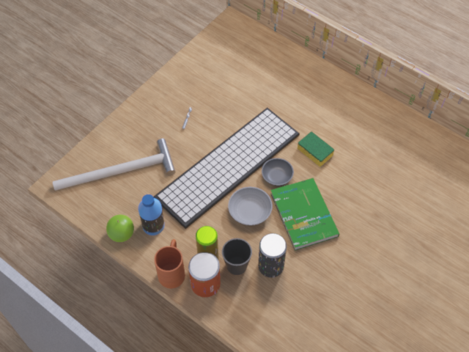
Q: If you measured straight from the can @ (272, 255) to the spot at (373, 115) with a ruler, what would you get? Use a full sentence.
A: distance from the can @ (272, 255) to the spot at (373, 115) is roughly 0.61 m
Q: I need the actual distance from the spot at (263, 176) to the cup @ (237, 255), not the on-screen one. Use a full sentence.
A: Measured in 3D, the distance from the spot at (263, 176) to the cup @ (237, 255) is 0.24 m.
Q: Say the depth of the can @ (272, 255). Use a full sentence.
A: From where the picture was taken, the can @ (272, 255) is about 1.65 m away.
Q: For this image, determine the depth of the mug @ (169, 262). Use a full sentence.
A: The z-distance from the camera to the mug @ (169, 262) is 1.77 m.
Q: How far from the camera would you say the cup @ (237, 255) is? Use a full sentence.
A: In camera coordinates, the cup @ (237, 255) has a depth of 1.78 m.
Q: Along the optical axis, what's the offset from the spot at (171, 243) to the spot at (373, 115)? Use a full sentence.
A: The depth of the spot at (373, 115) exceeds that of the spot at (171, 243) by 0.32 m.
